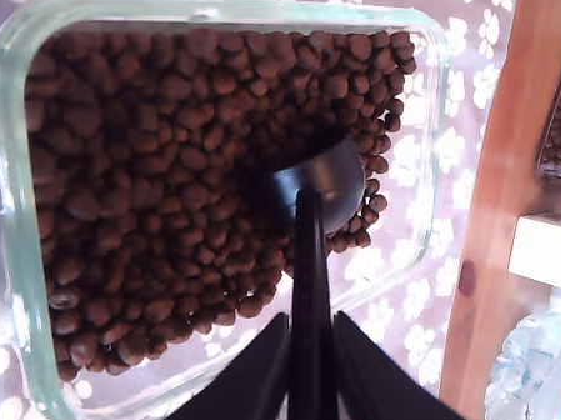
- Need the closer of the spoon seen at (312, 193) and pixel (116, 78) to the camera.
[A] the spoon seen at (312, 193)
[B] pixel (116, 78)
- [B] pixel (116, 78)
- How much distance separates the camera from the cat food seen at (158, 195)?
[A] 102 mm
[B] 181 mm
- [B] 181 mm
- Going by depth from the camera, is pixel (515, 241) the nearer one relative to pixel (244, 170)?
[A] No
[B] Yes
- [A] No
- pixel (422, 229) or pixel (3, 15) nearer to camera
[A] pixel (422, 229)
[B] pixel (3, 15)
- [B] pixel (3, 15)
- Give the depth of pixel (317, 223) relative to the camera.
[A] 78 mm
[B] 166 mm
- [B] 166 mm
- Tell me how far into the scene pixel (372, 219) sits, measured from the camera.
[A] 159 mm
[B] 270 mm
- [B] 270 mm
